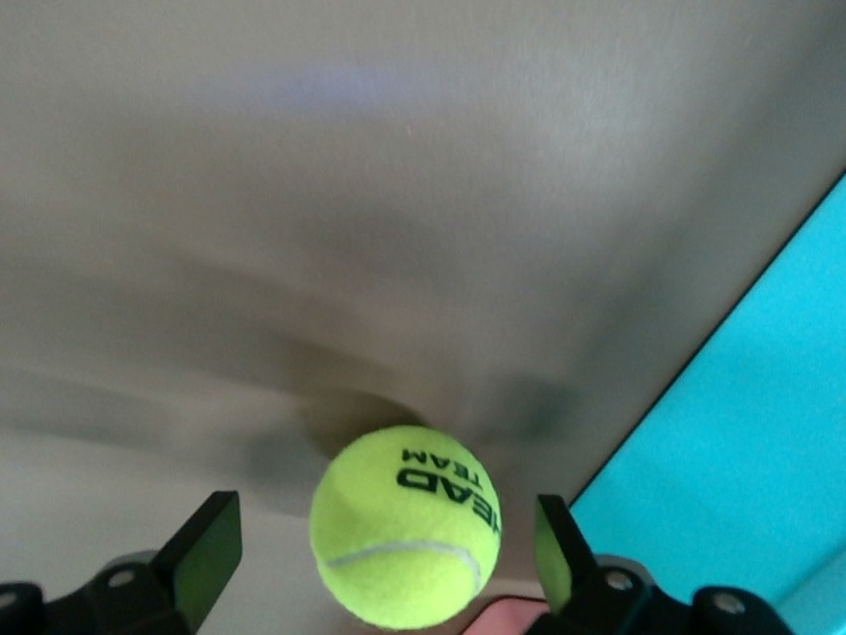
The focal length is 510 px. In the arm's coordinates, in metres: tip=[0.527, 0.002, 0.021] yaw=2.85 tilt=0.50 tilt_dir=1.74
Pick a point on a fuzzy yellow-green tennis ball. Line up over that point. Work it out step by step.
Fuzzy yellow-green tennis ball: at (406, 525)
Spot straight below the gripper: (392, 505)
Offset right in the image ≈ 0.000 m
Offset up in the image ≈ 0.024 m (measured in the arm's xy plane; from this camera angle, the point appears below the landing spot)
Image right, in the arm's axes = (cos(yaw), sin(yaw)) = (cos(2.85), sin(2.85)) = (-0.958, 0.287)
Image up, in the arm's axes = (-sin(yaw), cos(yaw)) = (-0.287, -0.958)
Move = offset right × image right + offset up × image up = 0.000 × (-0.958, 0.287) + 0.024 × (-0.287, -0.958) = (-0.007, -0.023) m
Goal = tip + move = (0.527, 0.002) + (-0.007, -0.023) = (0.520, -0.021) m
Distance to move = √((-0.007)² + (-0.023)²) = 0.024 m
Lined up to begin with (within 0.02 m)? 0.024 ≥ 0.02, so no
